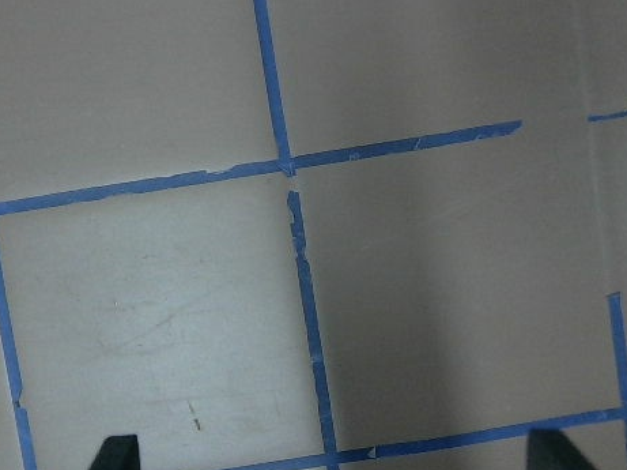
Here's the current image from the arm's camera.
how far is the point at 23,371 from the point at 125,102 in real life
About 0.229 metres apart.
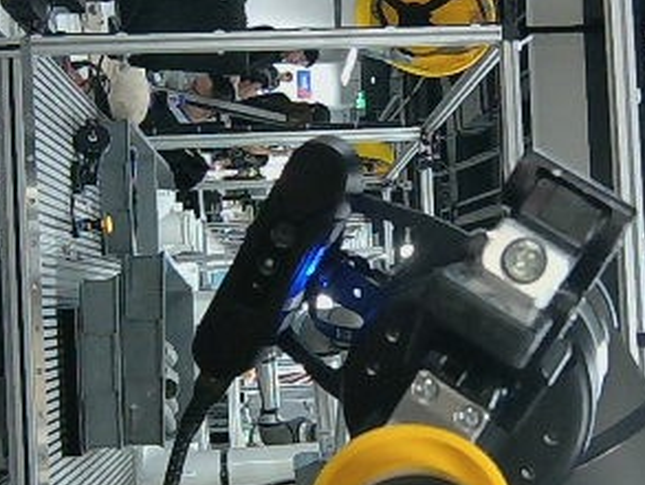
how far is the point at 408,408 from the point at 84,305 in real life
About 1.954 metres apart.
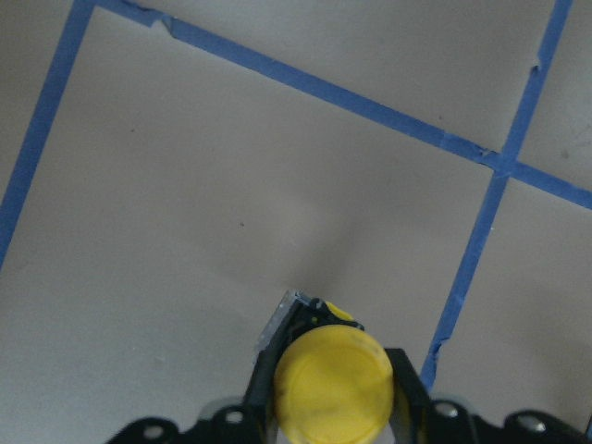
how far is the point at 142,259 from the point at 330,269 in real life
About 0.101 metres apart.
